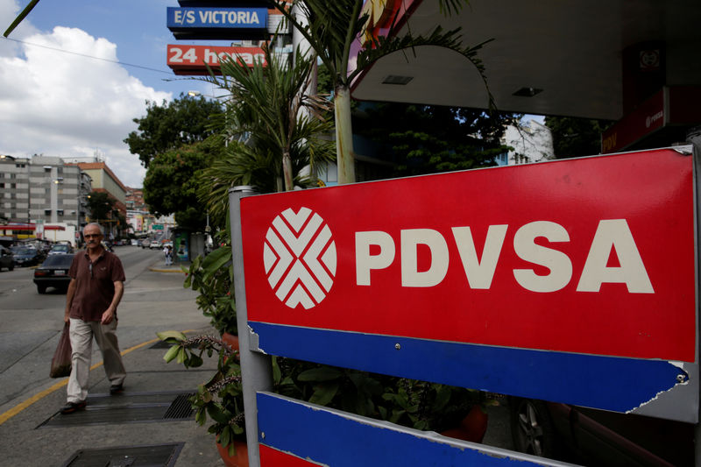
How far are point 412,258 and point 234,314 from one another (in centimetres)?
274

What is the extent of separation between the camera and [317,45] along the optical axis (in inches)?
95.0

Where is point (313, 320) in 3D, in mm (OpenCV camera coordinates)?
(-121, 281, 1495)

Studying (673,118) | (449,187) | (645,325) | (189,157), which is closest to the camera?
(645,325)

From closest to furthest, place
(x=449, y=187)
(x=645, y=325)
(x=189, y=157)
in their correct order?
(x=645, y=325)
(x=449, y=187)
(x=189, y=157)

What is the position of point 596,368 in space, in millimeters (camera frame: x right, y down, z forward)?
(545, 299, 1021)

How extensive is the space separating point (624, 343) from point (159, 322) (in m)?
9.78

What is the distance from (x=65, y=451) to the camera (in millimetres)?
3609

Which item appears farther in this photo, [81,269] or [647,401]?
[81,269]

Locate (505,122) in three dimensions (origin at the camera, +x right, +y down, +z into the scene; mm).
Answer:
(4502, -3239, 13414)

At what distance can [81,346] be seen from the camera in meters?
4.57

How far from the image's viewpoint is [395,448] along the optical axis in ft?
4.18

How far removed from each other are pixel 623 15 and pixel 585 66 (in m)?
1.50

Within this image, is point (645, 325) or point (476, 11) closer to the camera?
point (645, 325)

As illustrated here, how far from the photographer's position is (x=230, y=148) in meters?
3.84

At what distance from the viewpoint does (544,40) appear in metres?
5.54

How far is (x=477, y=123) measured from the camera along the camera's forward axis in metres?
13.7

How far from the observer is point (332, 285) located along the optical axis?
1438 mm

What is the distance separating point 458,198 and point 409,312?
342mm

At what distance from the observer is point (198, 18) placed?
15.5 meters

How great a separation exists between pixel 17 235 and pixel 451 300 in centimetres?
9407

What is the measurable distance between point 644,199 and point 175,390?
5.11 m
